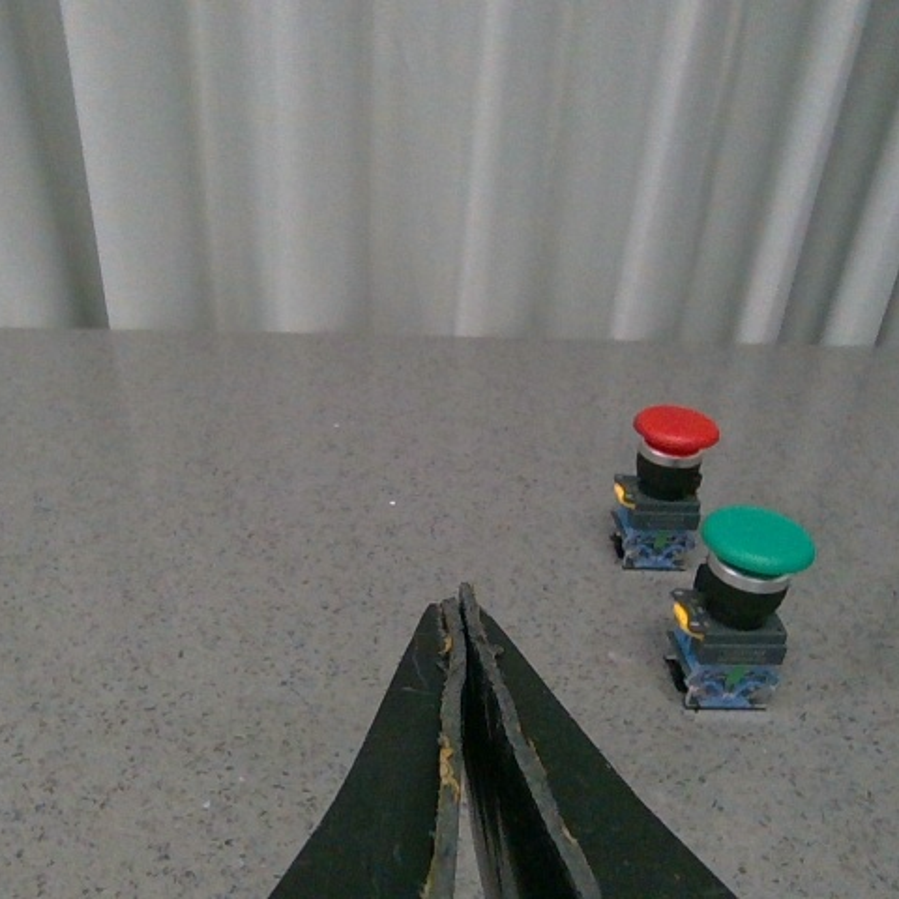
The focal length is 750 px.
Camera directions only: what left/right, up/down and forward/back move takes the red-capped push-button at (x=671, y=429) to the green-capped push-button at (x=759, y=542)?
0.1 centimeters to the right; 4.3 centimeters down; 7.7 centimeters back
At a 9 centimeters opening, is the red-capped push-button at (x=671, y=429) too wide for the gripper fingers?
no
